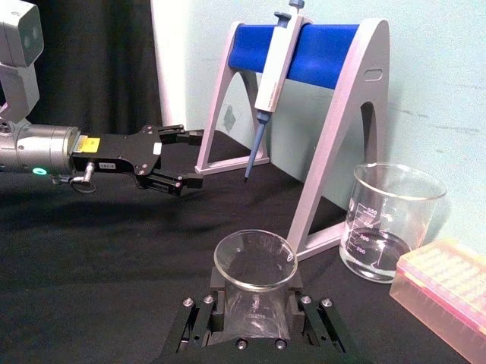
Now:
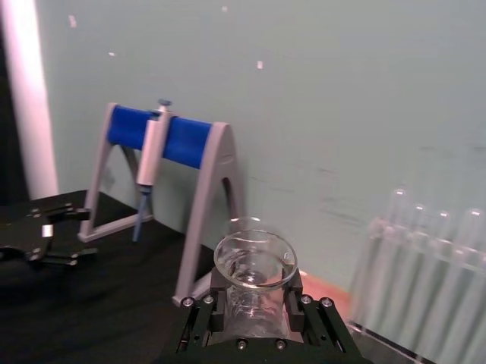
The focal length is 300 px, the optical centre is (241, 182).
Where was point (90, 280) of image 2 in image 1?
[199, 212]
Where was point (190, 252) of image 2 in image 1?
[309, 195]
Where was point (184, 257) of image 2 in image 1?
[301, 201]
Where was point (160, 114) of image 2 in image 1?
[290, 18]
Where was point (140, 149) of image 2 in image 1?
[261, 70]
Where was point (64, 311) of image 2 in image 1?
[170, 236]
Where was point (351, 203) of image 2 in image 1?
out of view
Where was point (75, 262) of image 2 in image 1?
[180, 184]
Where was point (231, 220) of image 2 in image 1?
[367, 165]
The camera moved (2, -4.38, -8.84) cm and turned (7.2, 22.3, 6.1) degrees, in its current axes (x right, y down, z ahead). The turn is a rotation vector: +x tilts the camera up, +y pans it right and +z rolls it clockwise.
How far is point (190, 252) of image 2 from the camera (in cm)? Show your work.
In image 1: (309, 195)
Lens distortion: small
Without the rotation = (309, 195) rotated by (-7.2, -22.3, -6.1) degrees = (194, 232)
Shift in y = 232 − 252 = -20 px
Pixels from centre = 232 − 182 = 50 px
Depth = (focal length × move down − pixels from centre × move ahead) / shift = (300 × (-4.38) − 50 × (-8.84)) / (-20) = (-1314 − (-442)) / (-20) = -872 / (-20) = 43.6 cm
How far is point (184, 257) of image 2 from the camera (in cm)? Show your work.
In image 1: (301, 201)
Lens distortion: small
Without the rotation = (301, 201) rotated by (-7.2, -22.3, -6.1) degrees = (187, 239)
Shift in y = 239 − 257 = -18 px
Pixels from centre = 239 − 182 = 57 px
Depth = (focal length × move down − pixels from centre × move ahead) / shift = (300 × (-4.38) − 57 × (-8.84)) / (-18) = (-1314 − (-503.88)) / (-18) = -810.12 / (-18) = 45.0 cm
